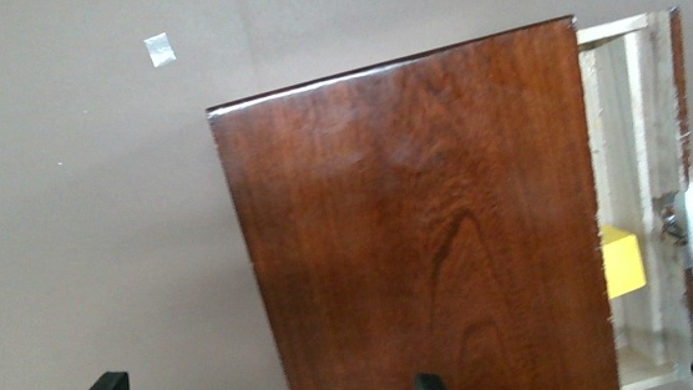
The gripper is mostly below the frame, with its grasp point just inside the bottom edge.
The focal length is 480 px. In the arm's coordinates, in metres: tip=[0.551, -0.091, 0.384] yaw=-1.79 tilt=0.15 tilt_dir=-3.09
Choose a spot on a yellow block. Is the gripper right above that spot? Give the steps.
Yellow block: pixel (625, 272)
Where the gripper would land: (277, 231)
Gap right in the image ≈ 0.293 m
Gap up in the image ≈ -0.060 m
Image right, in the arm's axes = (cos(yaw), sin(yaw)) = (cos(-1.79), sin(-1.79)) = (-0.217, -0.976)
Image up, in the arm's axes = (-sin(yaw), cos(yaw)) = (0.976, -0.217)
Move = gap right × image right + gap up × image up = 0.293 × (-0.217, -0.976) + (-0.060) × (0.976, -0.217) = (-0.122, -0.273) m
Target = tip + move = (0.551, -0.091) + (-0.122, -0.273) = (0.429, -0.364) m
Length of the move = √((-0.122)² + (-0.273)²) = 0.299 m
Lined up (within 0.02 m)? 0.299 ≥ 0.02, so no
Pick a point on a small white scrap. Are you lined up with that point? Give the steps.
Small white scrap: pixel (158, 47)
Where the gripper would land: (277, 231)
Gap right in the image ≈ -0.123 m
Gap up in the image ≈ 0.144 m
Image right, in the arm's axes = (cos(yaw), sin(yaw)) = (cos(-1.79), sin(-1.79)) = (-0.217, -0.976)
Image up, in the arm's axes = (-sin(yaw), cos(yaw)) = (0.976, -0.217)
Move = gap right × image right + gap up × image up = -0.123 × (-0.217, -0.976) + 0.144 × (0.976, -0.217) = (0.167, 0.089) m
Target = tip + move = (0.551, -0.091) + (0.167, 0.089) = (0.718, -0.002) m
Length of the move = √(0.167² + 0.089²) = 0.189 m
Lined up (within 0.02 m)? 0.189 ≥ 0.02, so no
